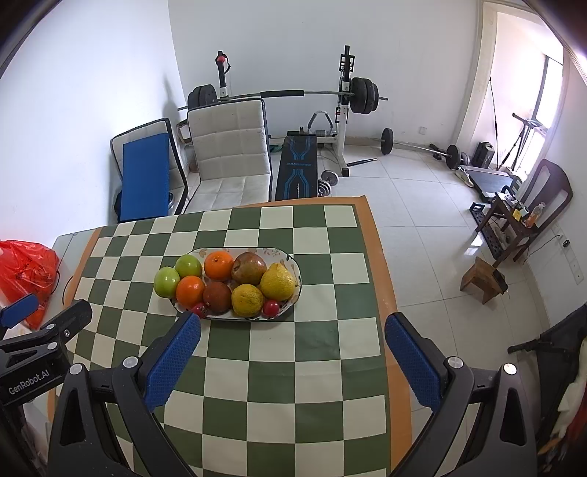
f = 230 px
Input: Along the viewing direction, how far away is the spot at x=323, y=281? A rough figure will do. Reply in plain English.
Output: I'd estimate 45 cm.
Input: Camera-to-spot at x=428, y=239 range? A rough figure will do. Reply in plain English.
Output: Depth: 143 cm.
Input: Depth to the spot at x=216, y=155, please. A rough figure will do. Reply in plain English.
Output: It's roughly 108 cm from the lens.
